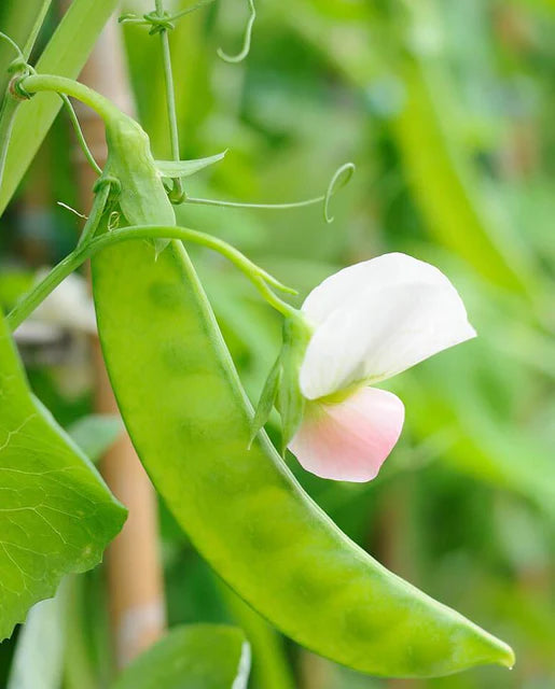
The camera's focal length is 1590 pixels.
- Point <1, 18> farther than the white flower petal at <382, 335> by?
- 6.6 cm
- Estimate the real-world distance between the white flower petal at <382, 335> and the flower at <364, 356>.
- 0.3 cm
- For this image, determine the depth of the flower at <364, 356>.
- 18.6 cm
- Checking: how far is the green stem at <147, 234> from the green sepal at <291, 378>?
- 2.4 cm
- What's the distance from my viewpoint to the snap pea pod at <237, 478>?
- 20.3 cm
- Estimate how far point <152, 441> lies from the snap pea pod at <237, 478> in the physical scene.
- 1.2 cm
